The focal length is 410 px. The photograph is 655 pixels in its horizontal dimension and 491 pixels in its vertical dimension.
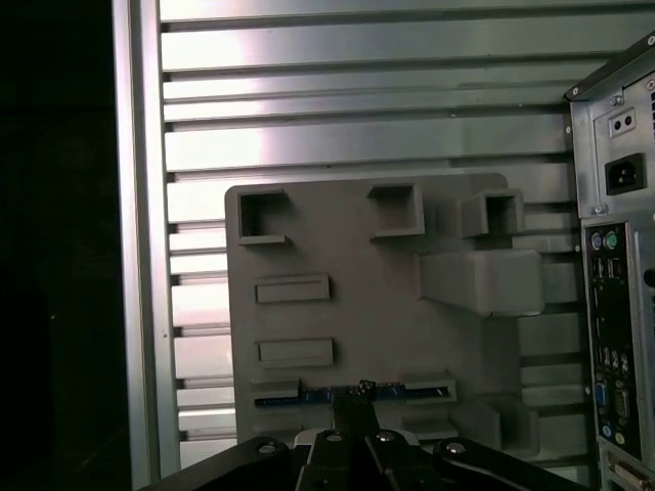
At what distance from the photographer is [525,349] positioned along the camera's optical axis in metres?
0.31

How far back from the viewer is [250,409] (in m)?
0.30

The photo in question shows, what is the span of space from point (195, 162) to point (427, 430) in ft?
0.86

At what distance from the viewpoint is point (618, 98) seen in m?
0.28

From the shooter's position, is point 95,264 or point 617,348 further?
point 95,264

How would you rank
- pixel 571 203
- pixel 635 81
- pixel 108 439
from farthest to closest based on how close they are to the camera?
pixel 108 439 → pixel 571 203 → pixel 635 81

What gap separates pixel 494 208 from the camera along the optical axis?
0.29 metres

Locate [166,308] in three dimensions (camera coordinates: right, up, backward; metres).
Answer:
(-0.124, -0.045, -0.309)

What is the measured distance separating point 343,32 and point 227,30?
0.09 metres

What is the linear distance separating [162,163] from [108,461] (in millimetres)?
1126

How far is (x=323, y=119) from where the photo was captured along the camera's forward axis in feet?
1.04

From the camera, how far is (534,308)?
0.17 metres

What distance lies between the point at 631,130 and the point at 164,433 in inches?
15.73

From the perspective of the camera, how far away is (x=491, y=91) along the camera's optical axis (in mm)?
320

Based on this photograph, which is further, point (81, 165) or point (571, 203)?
point (81, 165)

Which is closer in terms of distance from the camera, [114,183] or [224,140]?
[224,140]

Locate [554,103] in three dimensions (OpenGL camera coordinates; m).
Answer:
(0.181, 0.117, -0.321)

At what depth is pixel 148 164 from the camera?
0.31 m

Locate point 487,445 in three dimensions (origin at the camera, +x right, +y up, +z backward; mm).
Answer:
(113, -138, -283)

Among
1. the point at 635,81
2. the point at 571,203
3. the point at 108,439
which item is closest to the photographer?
the point at 635,81

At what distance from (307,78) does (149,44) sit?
12.6 cm

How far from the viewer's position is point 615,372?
0.28 m

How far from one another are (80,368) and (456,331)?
1149 mm
